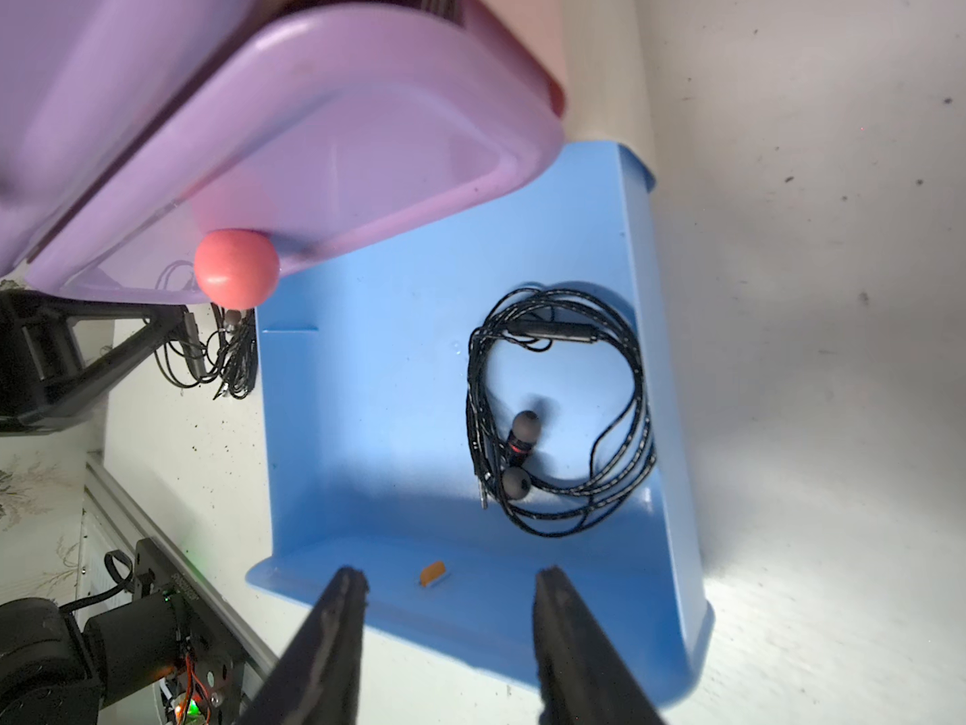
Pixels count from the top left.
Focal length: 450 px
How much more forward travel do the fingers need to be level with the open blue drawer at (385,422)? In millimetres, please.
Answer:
138 mm in the pointing direction.
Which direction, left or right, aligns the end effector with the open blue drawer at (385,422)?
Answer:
Left.
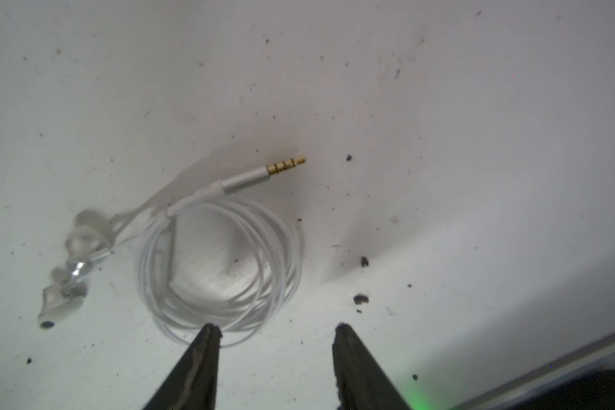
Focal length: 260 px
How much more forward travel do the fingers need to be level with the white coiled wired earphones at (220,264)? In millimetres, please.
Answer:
23 mm in the pointing direction.
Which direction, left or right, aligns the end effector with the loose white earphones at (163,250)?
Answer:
Left.
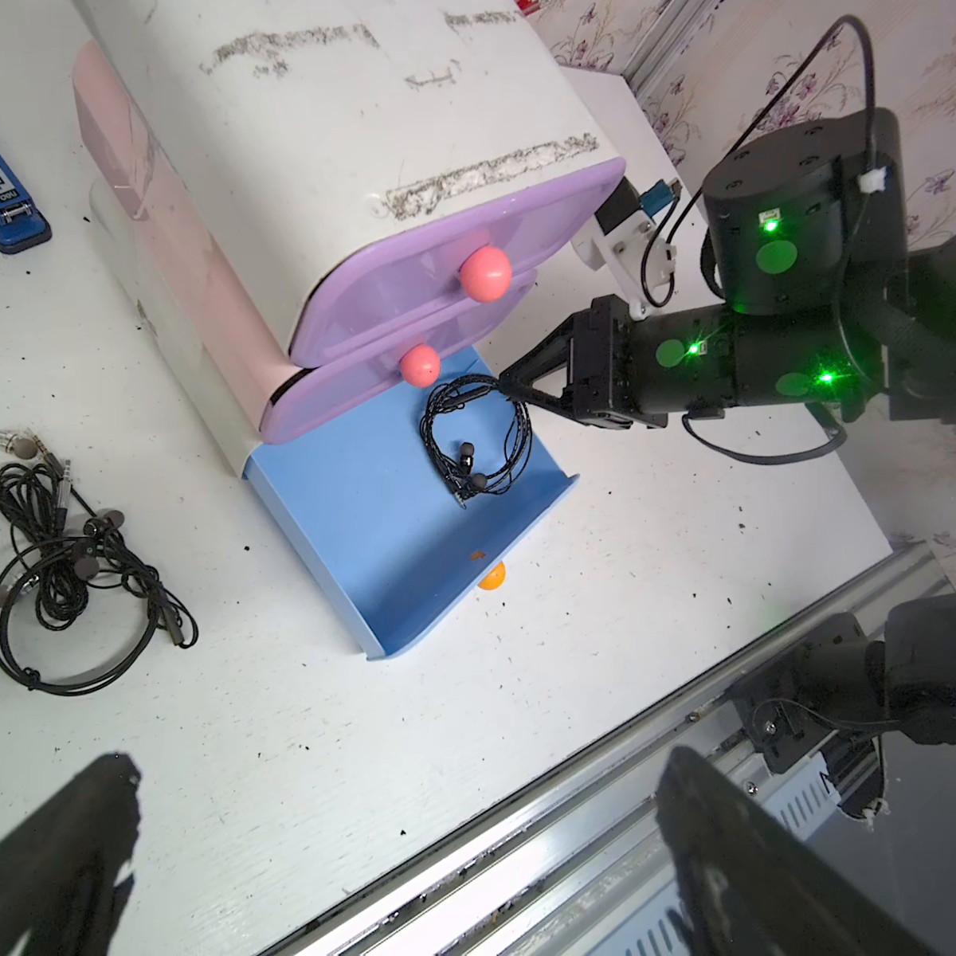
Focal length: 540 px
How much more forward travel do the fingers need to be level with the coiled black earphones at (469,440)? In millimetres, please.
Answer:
342 mm in the pointing direction.
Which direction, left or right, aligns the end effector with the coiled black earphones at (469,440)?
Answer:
Right.
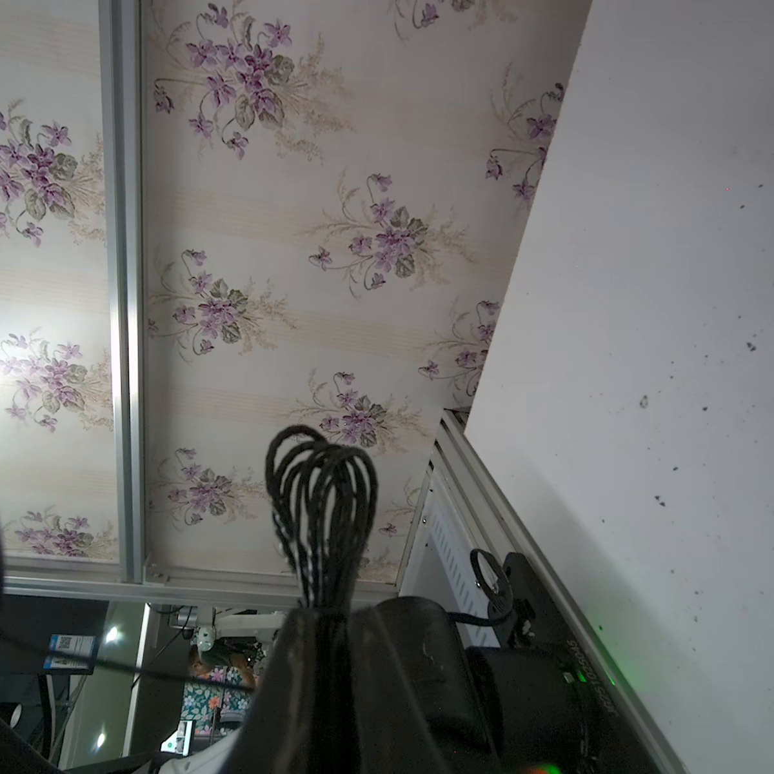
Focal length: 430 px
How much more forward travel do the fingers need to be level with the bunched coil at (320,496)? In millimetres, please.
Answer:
16 mm in the pointing direction.
